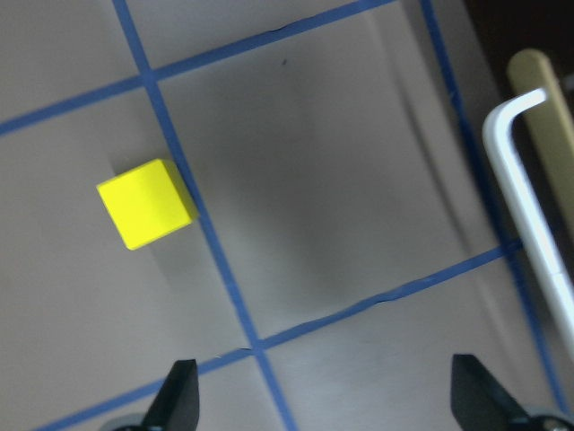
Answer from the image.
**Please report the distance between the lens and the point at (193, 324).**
360 millimeters

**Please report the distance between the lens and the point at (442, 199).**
371 millimeters

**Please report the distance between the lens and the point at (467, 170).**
371 millimeters

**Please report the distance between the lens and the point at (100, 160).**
343 millimeters

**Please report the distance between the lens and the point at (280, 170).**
357 millimeters

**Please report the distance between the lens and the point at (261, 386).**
370 millimeters

